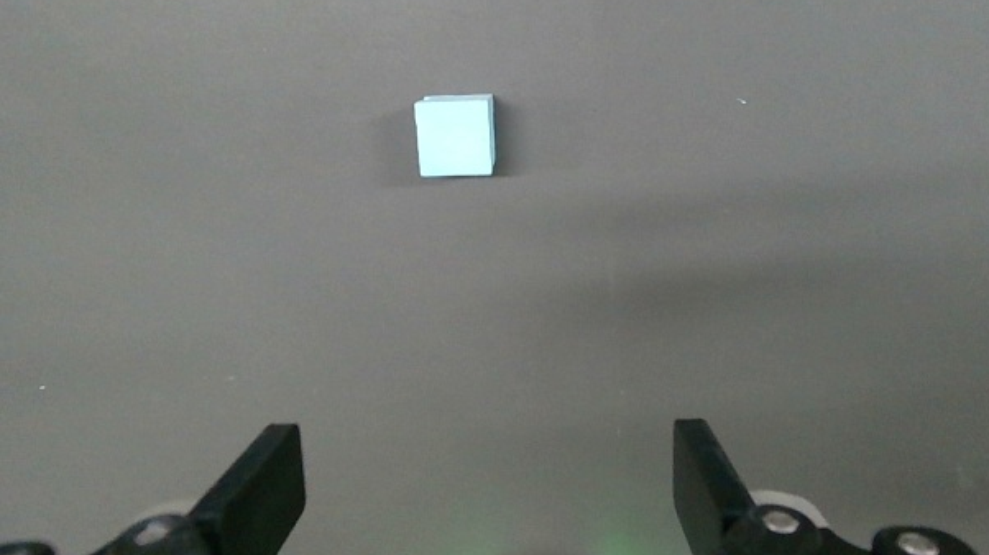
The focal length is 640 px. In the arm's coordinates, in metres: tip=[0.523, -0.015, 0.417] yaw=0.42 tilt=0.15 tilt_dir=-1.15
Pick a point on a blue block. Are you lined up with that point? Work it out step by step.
Blue block: at (454, 123)
Spot straight below the gripper: (518, 181)
Offset right in the picture ~ -0.048 m
Offset up in the picture ~ 0.057 m
Picture right, in the arm's axes = (cos(yaw), sin(yaw)) = (cos(0.42), sin(0.42)) = (0.913, 0.408)
Picture up, in the arm's axes = (-sin(yaw), cos(yaw)) = (-0.408, 0.913)
Move = offset right * picture right + offset up * picture up = -0.048 * (0.913, 0.408) + 0.057 * (-0.408, 0.913) = (-0.067, 0.032) m
Goal = tip + move = (0.523, -0.015) + (-0.067, 0.032) = (0.456, 0.017) m
Length of the move = sqrt((-0.067)**2 + 0.032**2) = 0.074 m
Lined up (within 0.02 m)? 0.074 >= 0.02, so no
